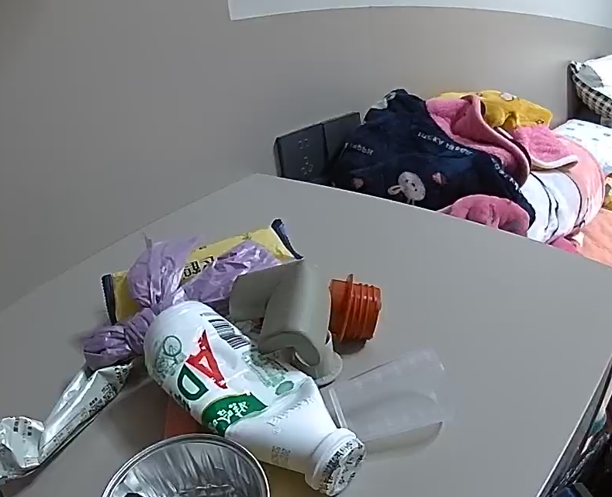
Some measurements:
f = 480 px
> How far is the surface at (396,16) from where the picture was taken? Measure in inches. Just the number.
30.0
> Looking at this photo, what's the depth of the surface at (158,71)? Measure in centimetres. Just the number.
50.8
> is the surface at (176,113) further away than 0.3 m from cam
yes
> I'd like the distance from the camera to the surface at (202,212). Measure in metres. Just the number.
0.553
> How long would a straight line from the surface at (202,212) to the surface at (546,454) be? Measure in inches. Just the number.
17.8
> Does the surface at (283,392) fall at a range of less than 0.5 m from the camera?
yes
